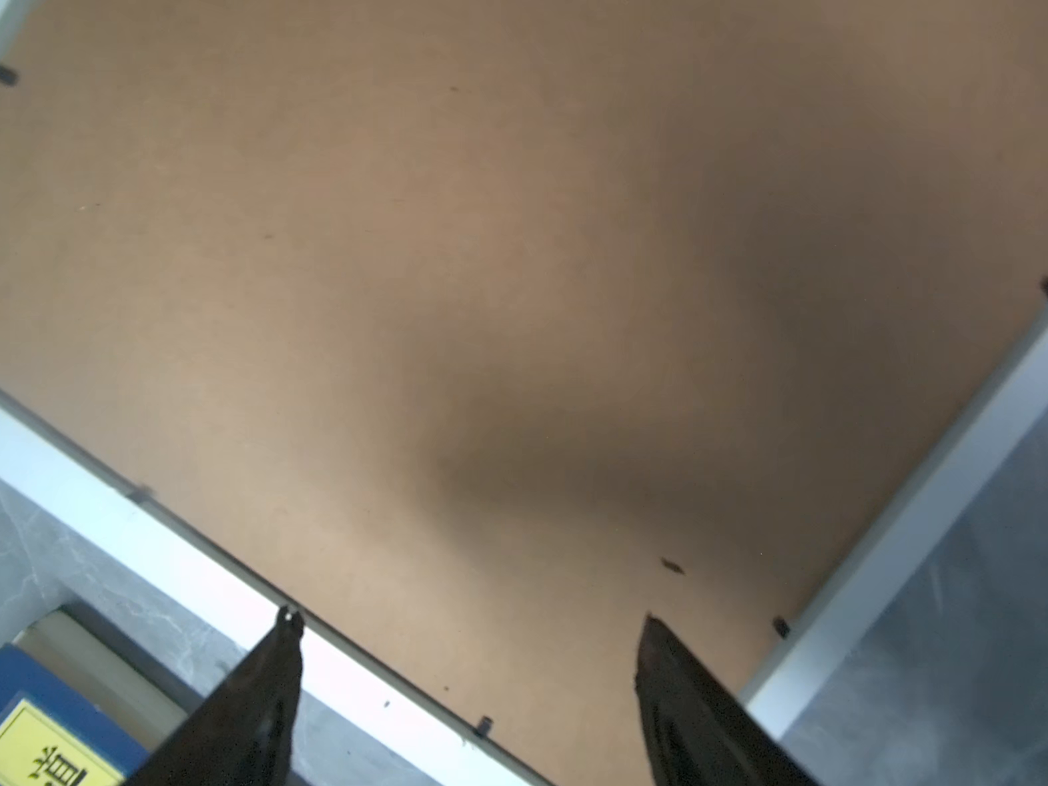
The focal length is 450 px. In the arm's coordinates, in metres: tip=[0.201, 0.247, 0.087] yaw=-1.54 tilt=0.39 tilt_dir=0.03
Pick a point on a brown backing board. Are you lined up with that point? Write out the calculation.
Brown backing board: at (351, 277)
Where the gripper would land: (461, 533)
Gap right in the picture ~ -0.035 m
Gap up in the picture ~ 0.079 m
Picture right, in the arm's axes = (cos(yaw), sin(yaw)) = (cos(-1.54), sin(-1.54)) = (0.031, -1.000)
Picture up, in the arm's axes = (-sin(yaw), cos(yaw)) = (1.000, 0.031)
Move = gap right * picture right + gap up * picture up = -0.035 * (0.031, -1.000) + 0.079 * (1.000, 0.031) = (0.078, 0.037) m
Target = tip + move = (0.201, 0.247) + (0.078, 0.037) = (0.279, 0.284) m
Distance to move = sqrt(0.078**2 + 0.037**2) = 0.086 m
Lined up (within 0.02 m)? 0.086 >= 0.02, so no
